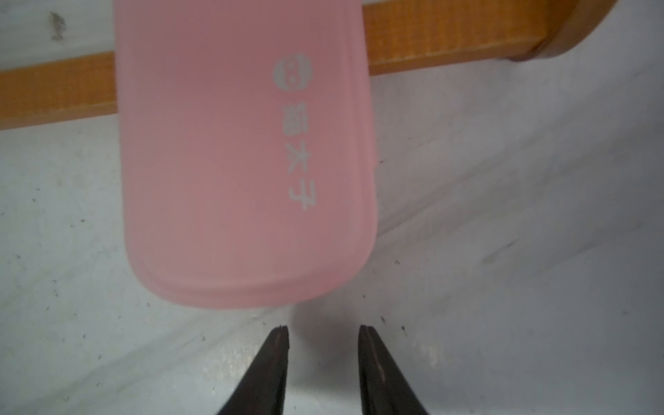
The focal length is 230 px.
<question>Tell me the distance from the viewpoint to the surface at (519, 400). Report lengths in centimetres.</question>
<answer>around 9.5 centimetres</answer>
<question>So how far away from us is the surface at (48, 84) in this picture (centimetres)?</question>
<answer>around 9.7 centimetres</answer>
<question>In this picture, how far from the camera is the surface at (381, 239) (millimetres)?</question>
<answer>around 102 millimetres</answer>
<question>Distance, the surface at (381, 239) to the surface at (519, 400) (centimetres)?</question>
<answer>around 8.2 centimetres</answer>
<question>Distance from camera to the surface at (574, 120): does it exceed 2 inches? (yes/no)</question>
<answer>yes</answer>
